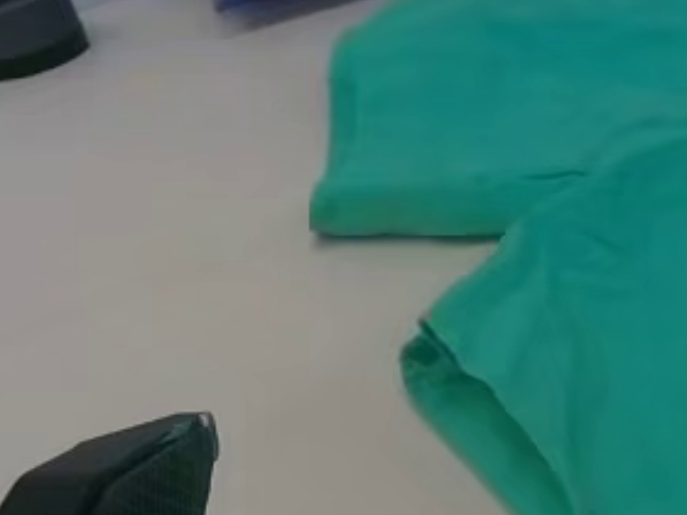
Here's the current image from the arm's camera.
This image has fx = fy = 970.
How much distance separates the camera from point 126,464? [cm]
About 8.4 cm.
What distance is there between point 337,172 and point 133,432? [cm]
~23.9 cm
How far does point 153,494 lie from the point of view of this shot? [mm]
87 mm from the camera.
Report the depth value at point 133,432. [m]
Somewhere near 0.094 m.
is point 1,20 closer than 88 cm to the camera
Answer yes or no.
yes
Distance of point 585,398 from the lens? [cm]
Looks like 20.7 cm.
